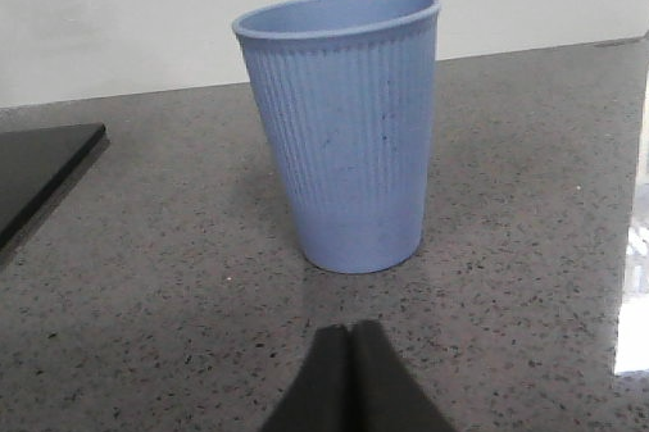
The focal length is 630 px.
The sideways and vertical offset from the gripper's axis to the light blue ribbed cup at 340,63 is 0.01 m to the left and 0.04 m up.
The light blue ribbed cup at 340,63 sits 0.13 m from the gripper's fingertips.
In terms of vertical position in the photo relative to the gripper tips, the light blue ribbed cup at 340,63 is further up.
